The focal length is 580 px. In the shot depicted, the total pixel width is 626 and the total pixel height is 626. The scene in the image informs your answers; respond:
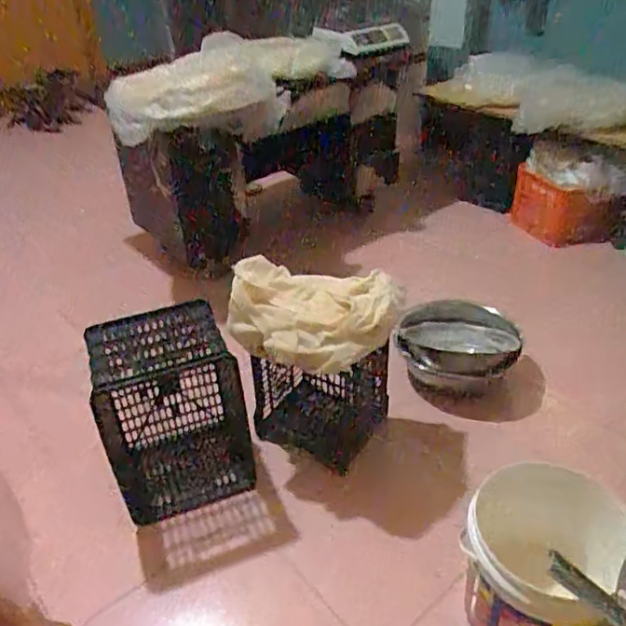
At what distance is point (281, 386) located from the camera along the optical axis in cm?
189.0

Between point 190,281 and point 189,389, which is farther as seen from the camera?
point 189,389

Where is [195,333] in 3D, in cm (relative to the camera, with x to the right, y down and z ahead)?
(-31.5, 5.6, 156.2)

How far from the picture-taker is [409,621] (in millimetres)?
1400

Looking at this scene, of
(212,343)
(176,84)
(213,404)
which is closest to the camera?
(176,84)

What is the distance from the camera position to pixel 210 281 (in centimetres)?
150.8

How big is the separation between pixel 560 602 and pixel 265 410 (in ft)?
3.29

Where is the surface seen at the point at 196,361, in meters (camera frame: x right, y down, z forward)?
(-0.323, 0.135, 1.613)

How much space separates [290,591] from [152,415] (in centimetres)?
62.2

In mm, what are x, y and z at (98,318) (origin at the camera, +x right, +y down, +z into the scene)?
(-571, 14, 1553)

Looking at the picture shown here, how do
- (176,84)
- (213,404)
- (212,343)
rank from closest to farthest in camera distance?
(176,84) < (212,343) < (213,404)

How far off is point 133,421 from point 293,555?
1.927 feet

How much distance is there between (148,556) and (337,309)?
2.733ft

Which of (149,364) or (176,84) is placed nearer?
(176,84)

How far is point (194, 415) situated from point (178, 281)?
443 mm

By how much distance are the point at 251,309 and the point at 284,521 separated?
0.60 meters

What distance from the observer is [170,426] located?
1.73 meters

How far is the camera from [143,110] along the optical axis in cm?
157.2

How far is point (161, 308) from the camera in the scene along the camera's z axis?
154.3 centimetres

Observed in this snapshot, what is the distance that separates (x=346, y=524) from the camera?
1605 mm

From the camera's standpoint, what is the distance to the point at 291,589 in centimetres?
150.9

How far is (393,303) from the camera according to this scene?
164.7cm

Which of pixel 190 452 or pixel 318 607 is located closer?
pixel 318 607
